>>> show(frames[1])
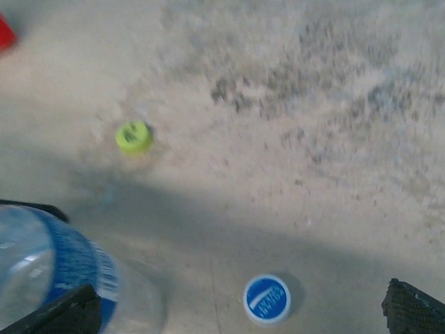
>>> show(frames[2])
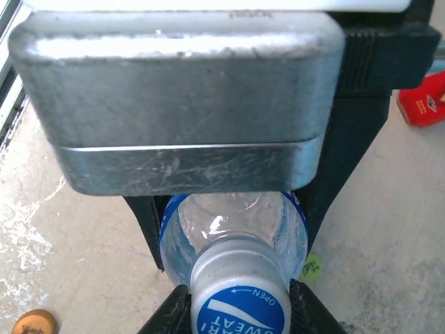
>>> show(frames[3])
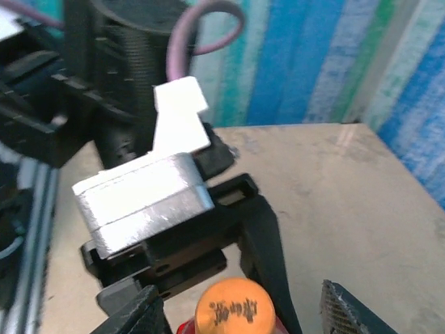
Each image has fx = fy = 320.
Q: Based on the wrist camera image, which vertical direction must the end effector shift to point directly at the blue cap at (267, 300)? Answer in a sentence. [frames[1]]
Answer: The gripper, to aim squarely at the blue cap at (267, 300), must move in the image down.
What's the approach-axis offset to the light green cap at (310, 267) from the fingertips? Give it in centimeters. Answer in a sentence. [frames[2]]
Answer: The fingertips would draw level with the light green cap at (310, 267) after a forward move of 20.2 cm.
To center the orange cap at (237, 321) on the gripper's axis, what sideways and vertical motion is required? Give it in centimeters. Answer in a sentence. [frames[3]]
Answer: Centering the claw on the orange cap at (237, 321) means moving it 0.1 cm to the left and 1.7 cm down.
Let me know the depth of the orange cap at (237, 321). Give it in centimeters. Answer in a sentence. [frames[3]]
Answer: In camera coordinates, the orange cap at (237, 321) has a depth of 11.0 cm.
